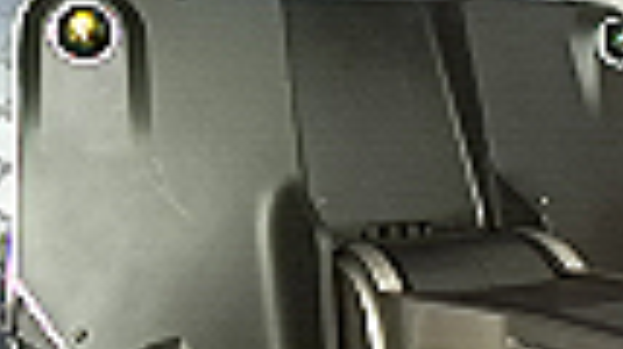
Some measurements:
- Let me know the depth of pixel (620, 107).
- approx. 56.4 cm
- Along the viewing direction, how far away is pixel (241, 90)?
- approx. 44.7 cm
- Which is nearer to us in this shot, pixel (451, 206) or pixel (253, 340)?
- pixel (253, 340)
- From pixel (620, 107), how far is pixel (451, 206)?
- approx. 20.9 cm
